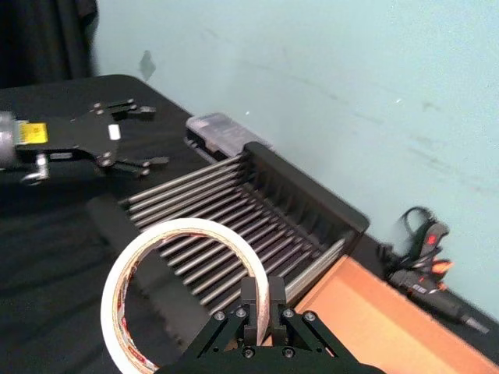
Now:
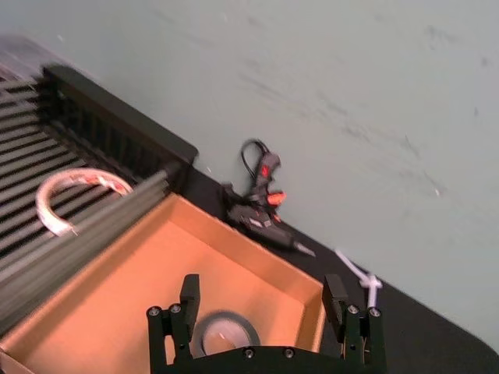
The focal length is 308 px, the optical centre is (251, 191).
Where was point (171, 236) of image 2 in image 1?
[339, 292]
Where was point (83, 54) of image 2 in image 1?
[263, 125]
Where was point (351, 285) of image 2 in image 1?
out of view
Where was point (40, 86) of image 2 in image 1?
[242, 159]
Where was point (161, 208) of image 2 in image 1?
[336, 269]
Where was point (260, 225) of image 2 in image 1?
[423, 291]
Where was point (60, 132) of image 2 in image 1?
[249, 192]
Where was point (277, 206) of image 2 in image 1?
[443, 274]
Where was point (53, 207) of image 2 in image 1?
hidden
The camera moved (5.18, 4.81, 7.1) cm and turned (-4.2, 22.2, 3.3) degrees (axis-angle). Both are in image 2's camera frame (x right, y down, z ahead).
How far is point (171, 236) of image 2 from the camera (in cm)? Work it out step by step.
In image 1: (339, 292)
Lens distortion: small
Without the rotation = (339, 292) rotated by (4.2, -22.2, -3.3) degrees = (221, 263)
Shift in x = 221 - 171 = 50 px
Pixels from centre = 221 - 251 = -30 px
Depth = (focal length · move right - pixels from centre · move ahead) / shift = (308 · 5.18 - (-30) · 7.1) / 50 = (1595.44 - (-213)) / 50 = 1808.44 / 50 = 36.2 cm
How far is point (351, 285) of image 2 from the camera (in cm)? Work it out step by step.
In image 1: out of view, so can't triangulate
Estimated depth ≈ 40.8 cm
